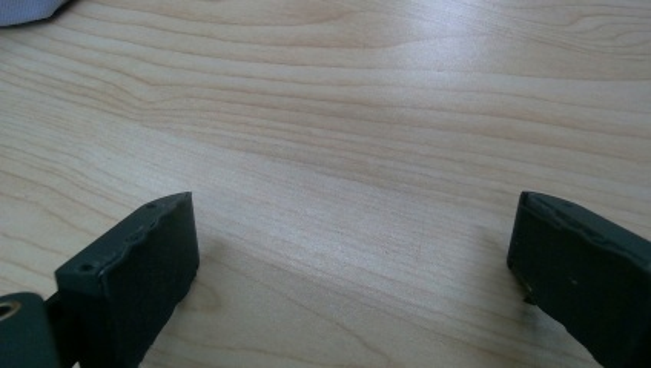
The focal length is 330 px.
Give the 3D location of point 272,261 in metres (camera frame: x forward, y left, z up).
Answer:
(0.098, 0.015, -0.023)

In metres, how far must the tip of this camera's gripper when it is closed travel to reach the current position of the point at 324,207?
0.011

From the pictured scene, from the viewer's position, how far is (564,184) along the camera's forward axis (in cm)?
10.9

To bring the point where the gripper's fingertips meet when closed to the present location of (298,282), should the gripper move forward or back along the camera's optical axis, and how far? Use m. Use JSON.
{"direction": "back", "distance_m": 0.017}

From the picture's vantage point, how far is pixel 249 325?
3.55 inches

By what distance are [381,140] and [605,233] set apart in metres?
0.069

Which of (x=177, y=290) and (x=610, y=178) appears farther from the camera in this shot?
(x=610, y=178)

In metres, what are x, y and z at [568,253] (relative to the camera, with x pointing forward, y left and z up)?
(0.066, -0.049, -0.014)

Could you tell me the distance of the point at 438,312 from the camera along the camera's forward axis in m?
0.091

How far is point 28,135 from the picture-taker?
0.392 feet

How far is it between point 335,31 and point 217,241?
0.329 feet

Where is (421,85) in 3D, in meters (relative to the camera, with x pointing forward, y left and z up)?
(0.129, -0.037, 0.038)

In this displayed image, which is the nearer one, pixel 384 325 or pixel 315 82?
pixel 384 325

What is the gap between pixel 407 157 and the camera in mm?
114

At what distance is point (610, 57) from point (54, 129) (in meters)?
0.218

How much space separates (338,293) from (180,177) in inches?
2.53

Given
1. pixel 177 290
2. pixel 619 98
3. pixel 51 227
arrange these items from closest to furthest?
pixel 177 290 < pixel 51 227 < pixel 619 98

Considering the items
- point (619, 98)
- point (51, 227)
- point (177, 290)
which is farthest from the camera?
point (619, 98)

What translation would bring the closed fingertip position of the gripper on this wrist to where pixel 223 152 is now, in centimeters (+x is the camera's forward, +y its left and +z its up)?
(0.3, 4.4, 1.7)

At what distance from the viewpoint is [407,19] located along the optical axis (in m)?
0.147

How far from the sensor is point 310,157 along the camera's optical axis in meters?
0.115

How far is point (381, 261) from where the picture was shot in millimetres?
98

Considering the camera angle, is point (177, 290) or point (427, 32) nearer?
point (177, 290)

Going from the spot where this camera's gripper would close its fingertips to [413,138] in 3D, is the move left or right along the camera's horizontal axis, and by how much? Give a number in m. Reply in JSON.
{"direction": "right", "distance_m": 0.023}

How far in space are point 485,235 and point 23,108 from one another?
171 millimetres

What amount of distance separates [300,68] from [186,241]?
0.275 feet

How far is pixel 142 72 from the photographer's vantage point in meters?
0.133
